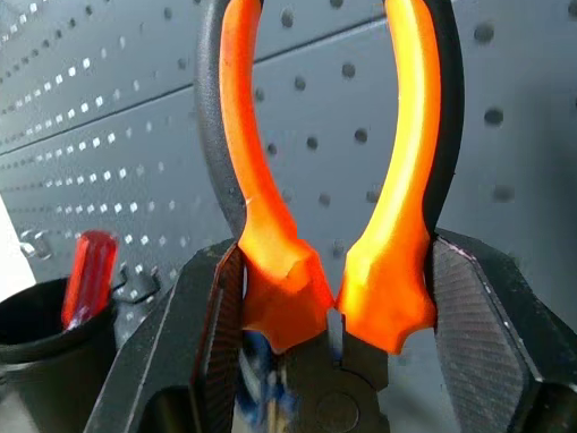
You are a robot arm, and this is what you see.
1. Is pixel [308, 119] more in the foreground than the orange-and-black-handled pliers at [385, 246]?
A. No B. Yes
A.
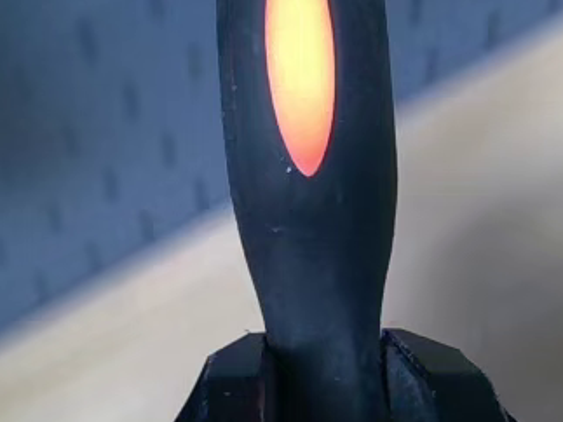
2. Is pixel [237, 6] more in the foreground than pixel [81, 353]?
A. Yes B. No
A.
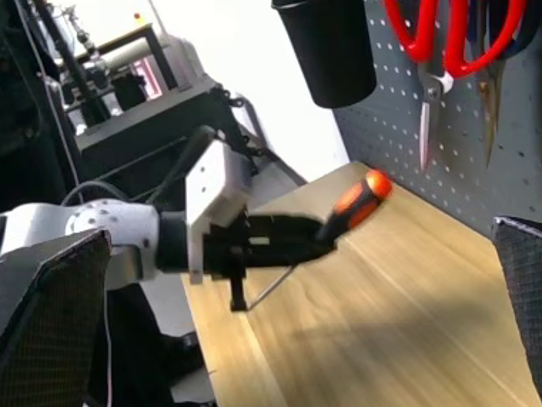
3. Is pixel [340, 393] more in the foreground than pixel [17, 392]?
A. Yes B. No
B.
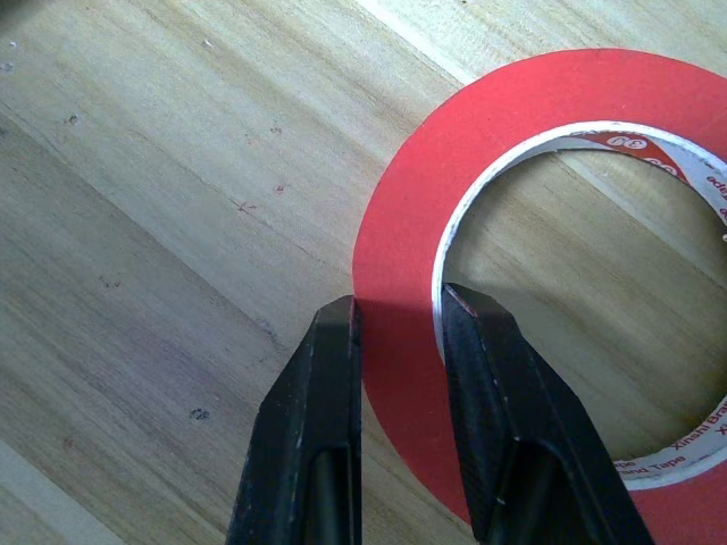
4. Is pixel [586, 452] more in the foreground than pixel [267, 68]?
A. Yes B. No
A.
